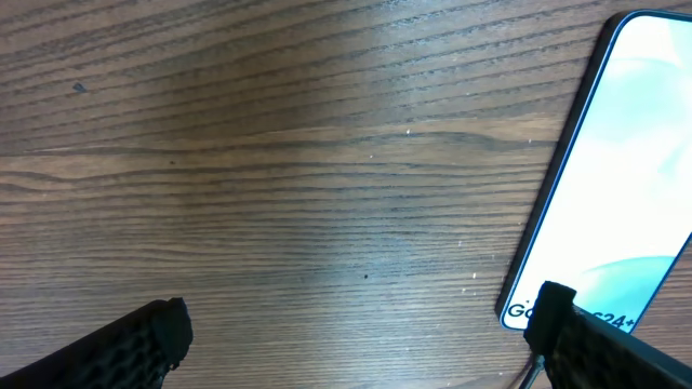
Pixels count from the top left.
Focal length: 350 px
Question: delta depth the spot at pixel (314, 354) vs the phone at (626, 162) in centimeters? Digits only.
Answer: 5.8

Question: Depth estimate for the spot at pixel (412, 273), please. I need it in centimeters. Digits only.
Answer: 18.7

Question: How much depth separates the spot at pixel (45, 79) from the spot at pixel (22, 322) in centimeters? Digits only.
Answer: 5.4

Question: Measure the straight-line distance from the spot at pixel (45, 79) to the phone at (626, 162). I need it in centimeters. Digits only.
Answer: 25.1

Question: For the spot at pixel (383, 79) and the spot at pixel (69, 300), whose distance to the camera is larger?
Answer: spot at pixel (69, 300)

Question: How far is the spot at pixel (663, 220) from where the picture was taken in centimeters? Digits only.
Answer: 16.4

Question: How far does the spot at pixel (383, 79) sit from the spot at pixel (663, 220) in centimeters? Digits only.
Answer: 14.9

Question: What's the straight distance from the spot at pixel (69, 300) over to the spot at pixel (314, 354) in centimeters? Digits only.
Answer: 14.1

